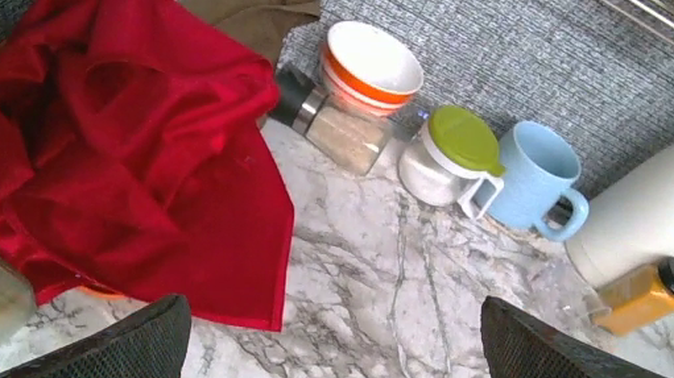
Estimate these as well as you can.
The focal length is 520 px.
Q: Sliding the camera sideways to get the blue mug out of the shot quickest, which way should it move, left or right?
A: left
Q: When packing a bag, which of the red cloth located at (99, 156) or the spice jar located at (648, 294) is the less bulky item to fit in?
A: the spice jar
Q: Rotate this image 180 degrees: would the spice jar then appear higher than the blue mug?
A: yes
Q: Cutting a strip off one side of this photo to lose the blue mug but keep the spice jar, which side should I cut, left or right?
A: left
Q: Is there more horizontal room between the spice jar and the left edge of the photo than between it and the right edge?
A: yes
Q: The red cloth located at (99, 156) lands on which side, right or left, if the image is flipped side-to-side?
A: right
